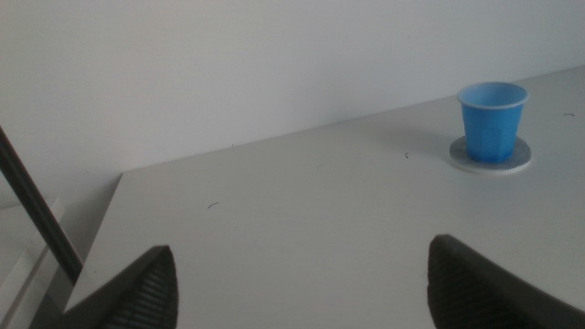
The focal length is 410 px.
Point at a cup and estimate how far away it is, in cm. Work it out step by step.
Position in the image: (492, 100)
Endpoints: (493, 82), (493, 162)
Span in pixels = 162 - 82 = 80 px
Actual span ~ 9.4 cm
Distance from the camera = focal length * actual span / span in pixels = 410 * 9.4 / 80 = 48.2 cm
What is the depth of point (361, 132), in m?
0.630
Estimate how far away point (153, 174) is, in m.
0.633
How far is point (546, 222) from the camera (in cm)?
39.2
